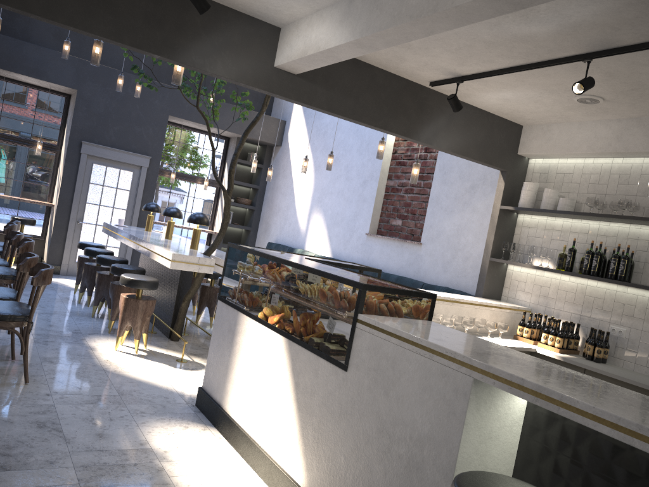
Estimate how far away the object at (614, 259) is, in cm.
489.4
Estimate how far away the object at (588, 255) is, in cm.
510.7
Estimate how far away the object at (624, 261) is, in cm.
482.3
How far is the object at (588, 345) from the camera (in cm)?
505.0
